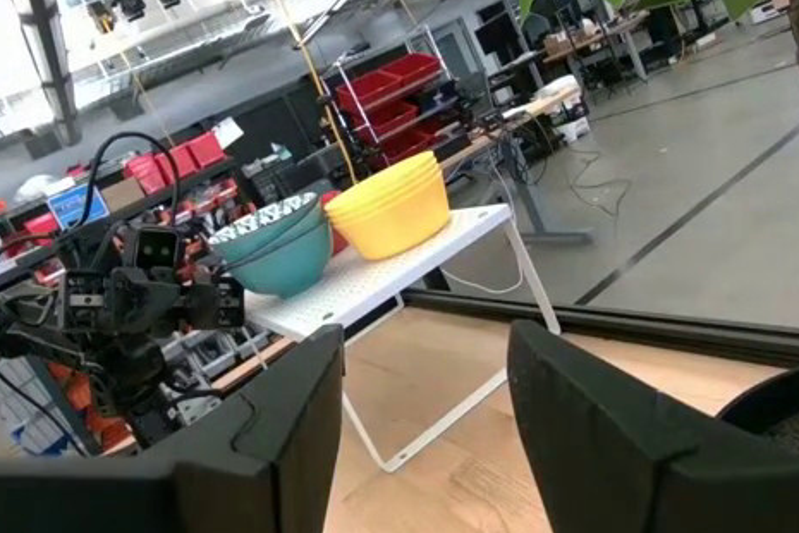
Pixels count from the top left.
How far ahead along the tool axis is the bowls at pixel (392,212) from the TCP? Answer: 37.9 cm.
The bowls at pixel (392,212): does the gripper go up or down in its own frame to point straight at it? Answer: Down.
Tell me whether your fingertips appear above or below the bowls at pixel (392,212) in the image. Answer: Below.
